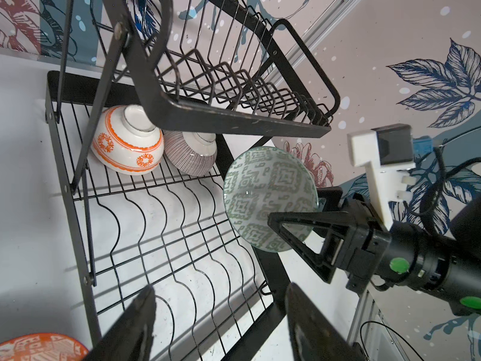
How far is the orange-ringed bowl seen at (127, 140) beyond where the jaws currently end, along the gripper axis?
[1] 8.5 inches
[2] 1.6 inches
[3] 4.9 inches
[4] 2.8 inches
[1]
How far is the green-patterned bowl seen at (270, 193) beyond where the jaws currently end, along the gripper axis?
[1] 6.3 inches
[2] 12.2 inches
[1]
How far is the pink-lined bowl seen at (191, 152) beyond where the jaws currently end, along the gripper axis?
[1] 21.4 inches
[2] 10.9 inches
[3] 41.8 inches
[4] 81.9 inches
[2]
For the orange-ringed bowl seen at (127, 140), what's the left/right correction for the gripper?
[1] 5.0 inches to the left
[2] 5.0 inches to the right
[1]
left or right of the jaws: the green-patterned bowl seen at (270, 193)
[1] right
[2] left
[1]
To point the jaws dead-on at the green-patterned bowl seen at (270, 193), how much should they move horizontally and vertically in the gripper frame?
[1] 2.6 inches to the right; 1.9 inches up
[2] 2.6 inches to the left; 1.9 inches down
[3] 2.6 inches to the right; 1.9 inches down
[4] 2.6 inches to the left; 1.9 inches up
[3]
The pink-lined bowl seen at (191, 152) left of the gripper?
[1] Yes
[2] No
[1]
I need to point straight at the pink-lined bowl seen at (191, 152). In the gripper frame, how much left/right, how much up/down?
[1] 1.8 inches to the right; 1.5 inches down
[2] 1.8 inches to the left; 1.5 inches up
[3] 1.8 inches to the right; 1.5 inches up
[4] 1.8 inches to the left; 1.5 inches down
[4]
